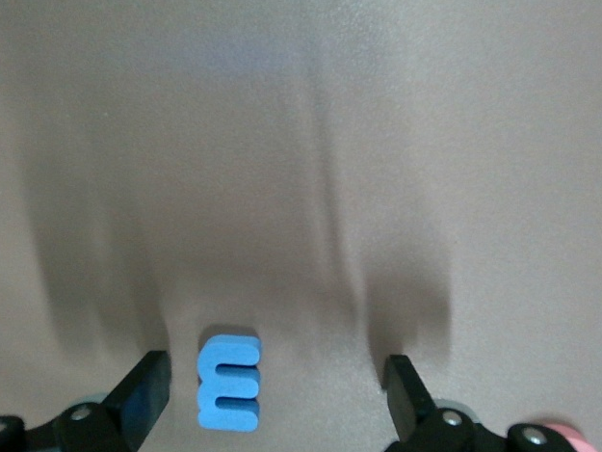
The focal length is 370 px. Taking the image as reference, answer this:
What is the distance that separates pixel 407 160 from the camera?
13.4cm

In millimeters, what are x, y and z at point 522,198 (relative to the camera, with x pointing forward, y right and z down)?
(134, 80, -10)

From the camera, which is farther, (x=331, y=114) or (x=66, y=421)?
(x=331, y=114)

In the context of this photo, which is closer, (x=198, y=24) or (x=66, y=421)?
(x=66, y=421)

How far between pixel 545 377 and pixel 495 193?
75 millimetres

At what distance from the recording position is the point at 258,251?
14.1cm

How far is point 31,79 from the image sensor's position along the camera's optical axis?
0.136 m

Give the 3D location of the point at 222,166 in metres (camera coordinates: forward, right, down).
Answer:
(0.137, -0.029, -0.022)

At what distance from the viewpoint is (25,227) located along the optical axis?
0.143 metres

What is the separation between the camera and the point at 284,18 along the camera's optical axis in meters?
0.130

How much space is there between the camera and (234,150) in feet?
0.447

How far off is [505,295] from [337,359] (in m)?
0.068

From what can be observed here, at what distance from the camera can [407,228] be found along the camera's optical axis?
0.137m

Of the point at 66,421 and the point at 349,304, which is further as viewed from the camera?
the point at 349,304

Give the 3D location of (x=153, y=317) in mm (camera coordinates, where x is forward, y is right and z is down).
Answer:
(146, -58, 36)

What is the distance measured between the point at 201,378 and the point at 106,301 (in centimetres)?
4.8

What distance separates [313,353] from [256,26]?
0.400 ft

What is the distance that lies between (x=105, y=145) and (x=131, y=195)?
0.80 inches

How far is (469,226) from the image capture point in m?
0.136

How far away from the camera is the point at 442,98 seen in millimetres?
131

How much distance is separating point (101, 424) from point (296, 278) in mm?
75
